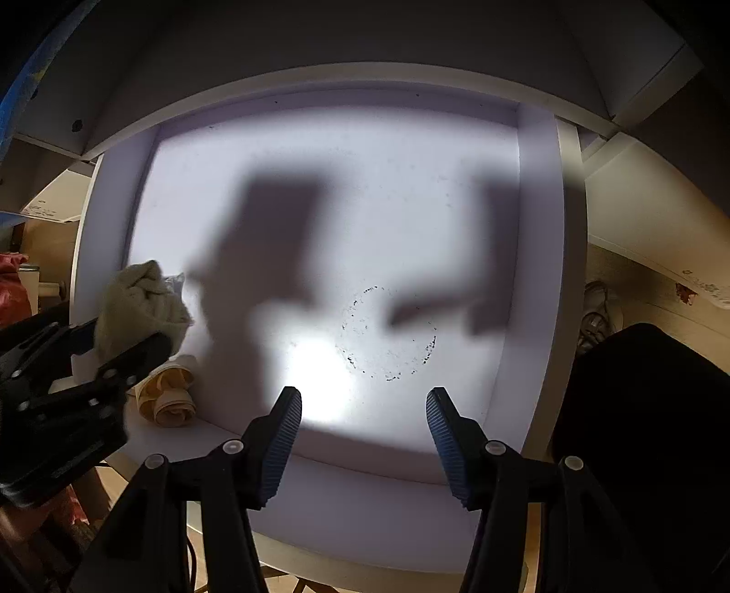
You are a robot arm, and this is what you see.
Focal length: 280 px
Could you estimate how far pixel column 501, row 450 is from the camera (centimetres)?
About 7.3cm from the camera.
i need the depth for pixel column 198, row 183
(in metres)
Its depth is about 0.216m.
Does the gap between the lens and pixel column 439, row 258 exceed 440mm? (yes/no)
No
